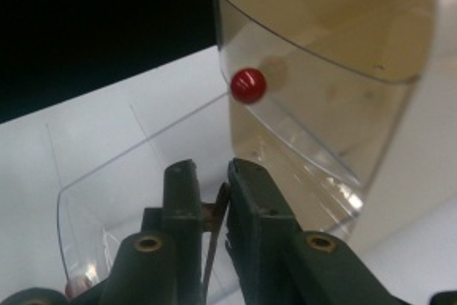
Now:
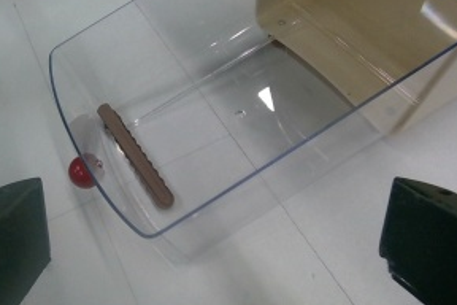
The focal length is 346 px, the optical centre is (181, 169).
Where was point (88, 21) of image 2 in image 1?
[101, 142]
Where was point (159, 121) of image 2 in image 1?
hidden
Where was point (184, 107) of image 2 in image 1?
hidden
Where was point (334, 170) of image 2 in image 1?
hidden
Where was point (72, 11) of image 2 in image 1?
[90, 133]
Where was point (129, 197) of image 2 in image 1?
out of view
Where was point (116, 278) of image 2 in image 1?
out of view
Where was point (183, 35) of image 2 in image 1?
[176, 158]
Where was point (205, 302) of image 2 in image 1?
out of view
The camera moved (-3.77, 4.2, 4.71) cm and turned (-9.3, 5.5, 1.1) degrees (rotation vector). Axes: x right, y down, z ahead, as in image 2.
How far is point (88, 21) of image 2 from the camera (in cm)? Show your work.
Same point in image 1: (101, 142)
Lens distortion: small
With the camera's turn undone = (101, 142) rotated by (9.3, -5.5, -1.1) degrees = (61, 85)
Parallax in y = 85 - 21 = 64 px
Pixels from centre = 85 - 169 = -84 px
Depth = (focal length * move down - pixels from centre * move ahead) / parallax = (346 * 4.2 - (-84) * 4.71) / 64 = (1453.2 - (-395.64)) / 64 = 1848.84 / 64 = 28.9 cm
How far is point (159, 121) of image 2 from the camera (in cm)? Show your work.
Same point in image 1: hidden, so can't triangulate
Depth: about 22.6 cm
